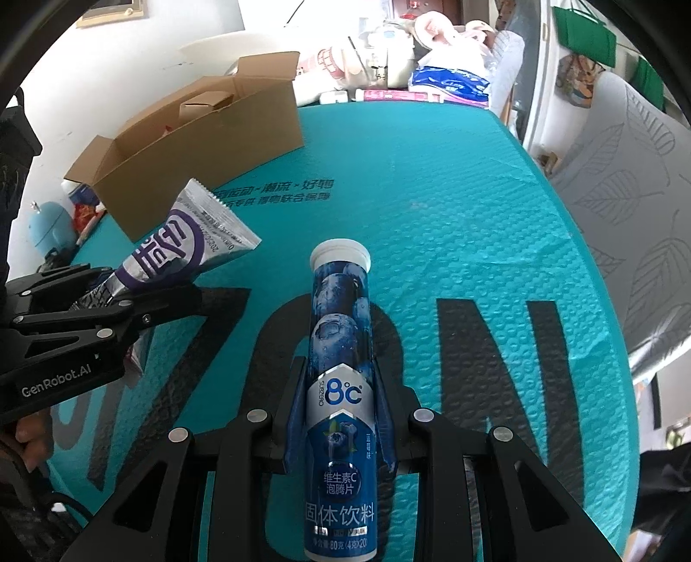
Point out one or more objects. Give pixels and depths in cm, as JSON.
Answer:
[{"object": "box", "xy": [203, 130], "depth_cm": 19.0}, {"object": "blue tablet tube", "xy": [341, 346], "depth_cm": 10.4}]

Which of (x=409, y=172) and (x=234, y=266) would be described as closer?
(x=234, y=266)

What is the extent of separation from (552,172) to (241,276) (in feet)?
6.35

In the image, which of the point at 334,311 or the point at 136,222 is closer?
the point at 334,311

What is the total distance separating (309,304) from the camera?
0.507 feet

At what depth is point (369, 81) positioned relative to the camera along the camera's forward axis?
1.217ft

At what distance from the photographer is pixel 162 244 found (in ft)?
0.37

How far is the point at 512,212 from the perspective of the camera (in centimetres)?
17.9

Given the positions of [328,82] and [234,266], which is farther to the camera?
[328,82]

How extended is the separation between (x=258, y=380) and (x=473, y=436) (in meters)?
0.11

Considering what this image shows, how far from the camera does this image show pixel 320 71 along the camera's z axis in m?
0.39

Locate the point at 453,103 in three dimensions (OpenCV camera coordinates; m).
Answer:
(0.186, -0.314, 0.325)

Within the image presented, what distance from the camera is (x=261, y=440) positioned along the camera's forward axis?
70mm

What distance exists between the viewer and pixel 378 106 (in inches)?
12.83

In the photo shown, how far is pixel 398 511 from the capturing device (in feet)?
0.29

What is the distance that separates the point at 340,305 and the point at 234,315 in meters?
0.08

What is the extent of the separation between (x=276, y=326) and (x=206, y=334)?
4.8cm

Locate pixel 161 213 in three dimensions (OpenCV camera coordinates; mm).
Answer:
(-190, -86, 224)
